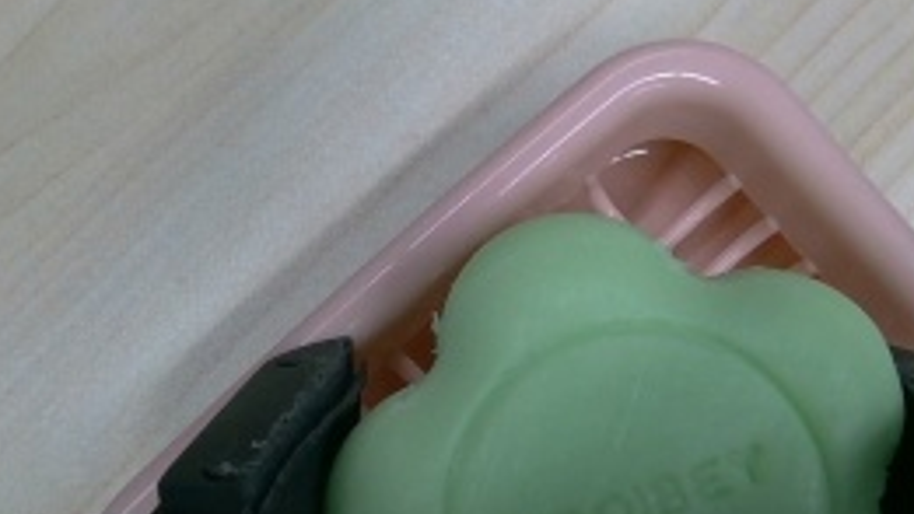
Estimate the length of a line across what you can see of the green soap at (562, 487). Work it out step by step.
Real span ≈ 5.7 cm
Endpoints: (330, 487), (880, 487)
Span in pixels = 880 − 330 = 550 px
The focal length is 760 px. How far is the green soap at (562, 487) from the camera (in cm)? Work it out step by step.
Depth = focal length × real span / span in pixels = 760 × 5.7 / 550 = 7.9 cm
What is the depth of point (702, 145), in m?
0.11
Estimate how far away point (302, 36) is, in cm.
13.1
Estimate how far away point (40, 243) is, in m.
0.13
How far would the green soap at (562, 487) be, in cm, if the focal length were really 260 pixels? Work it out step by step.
Depth = focal length × real span / span in pixels = 260 × 5.7 / 550 = 2.7 cm
